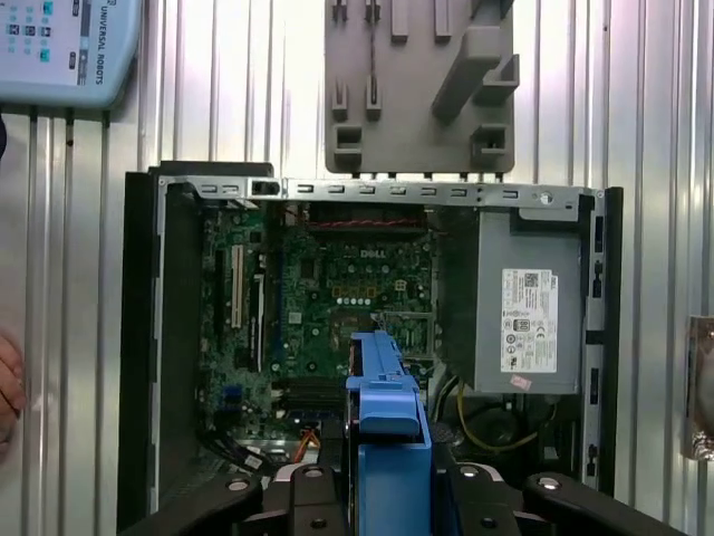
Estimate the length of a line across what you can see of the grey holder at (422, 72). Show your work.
Actual size ≈ 19.9 cm
Opposite edges: (326, 86), (517, 86)
Size in pixels = 517 - 326 = 191 px
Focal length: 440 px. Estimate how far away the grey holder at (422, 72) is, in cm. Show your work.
Depth = focal length * actual size / size in pixels = 440 * 19.9 / 191 = 45.8 cm
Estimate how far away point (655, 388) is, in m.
0.496
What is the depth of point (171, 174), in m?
0.325
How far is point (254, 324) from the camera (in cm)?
39.9
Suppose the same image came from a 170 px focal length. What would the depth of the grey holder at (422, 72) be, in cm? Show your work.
Depth = focal length * actual size / size in pixels = 170 * 19.9 / 191 = 17.7 cm
